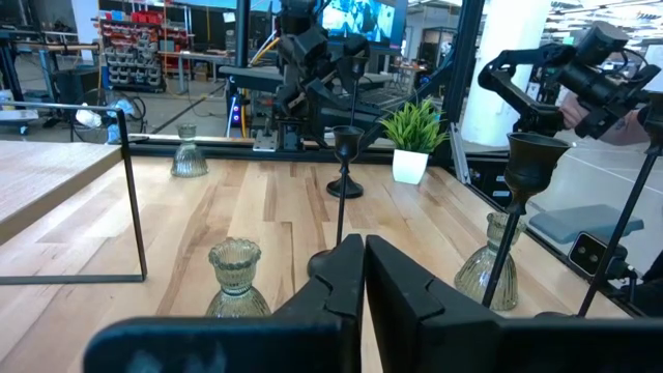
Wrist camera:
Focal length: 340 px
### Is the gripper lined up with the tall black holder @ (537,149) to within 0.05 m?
no

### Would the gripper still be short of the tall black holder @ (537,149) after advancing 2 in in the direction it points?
yes

